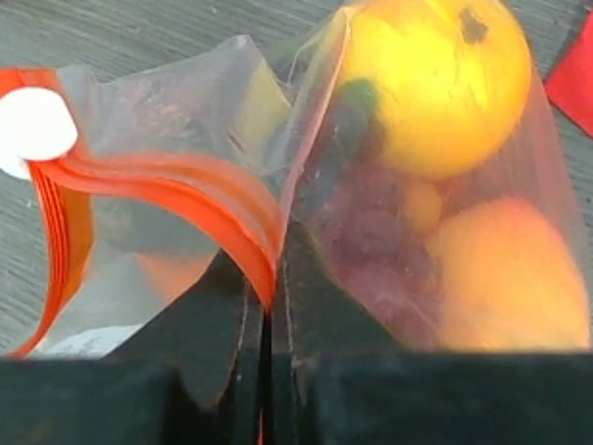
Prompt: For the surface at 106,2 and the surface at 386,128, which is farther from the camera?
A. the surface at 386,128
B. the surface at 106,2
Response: B

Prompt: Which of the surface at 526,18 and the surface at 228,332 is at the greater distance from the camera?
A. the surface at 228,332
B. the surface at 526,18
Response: B

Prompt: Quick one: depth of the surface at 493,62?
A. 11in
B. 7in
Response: A

